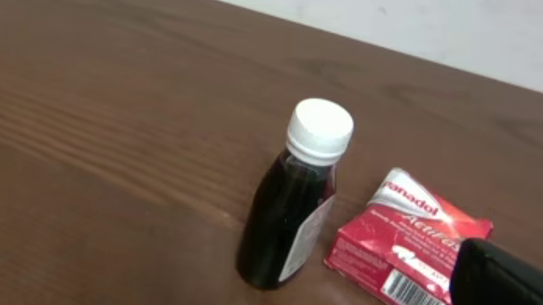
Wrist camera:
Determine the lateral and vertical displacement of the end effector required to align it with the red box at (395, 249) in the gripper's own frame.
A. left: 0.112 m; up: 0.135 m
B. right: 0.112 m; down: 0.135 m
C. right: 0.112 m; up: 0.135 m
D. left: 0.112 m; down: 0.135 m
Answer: B
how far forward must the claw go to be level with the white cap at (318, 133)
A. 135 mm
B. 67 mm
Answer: A
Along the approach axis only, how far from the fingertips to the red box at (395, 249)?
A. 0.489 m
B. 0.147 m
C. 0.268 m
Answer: B
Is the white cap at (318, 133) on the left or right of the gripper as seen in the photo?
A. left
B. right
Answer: B
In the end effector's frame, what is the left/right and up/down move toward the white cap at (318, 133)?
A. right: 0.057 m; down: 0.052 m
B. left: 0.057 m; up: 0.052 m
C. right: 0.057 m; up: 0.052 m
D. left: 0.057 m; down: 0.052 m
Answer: A
